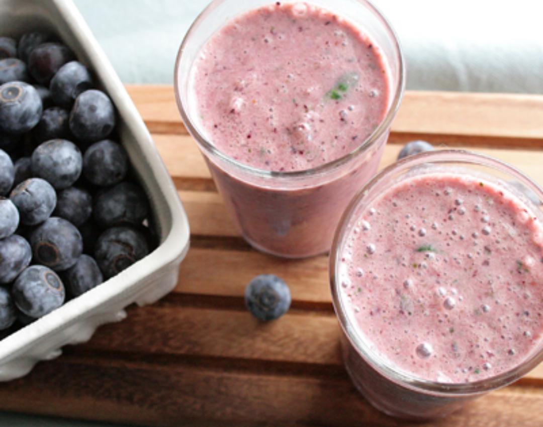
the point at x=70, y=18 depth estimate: 12.4 inches
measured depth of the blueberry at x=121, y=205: 12.0 inches
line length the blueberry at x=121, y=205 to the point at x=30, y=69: 2.2 inches
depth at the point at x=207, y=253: 13.4 inches
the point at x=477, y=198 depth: 11.4 inches
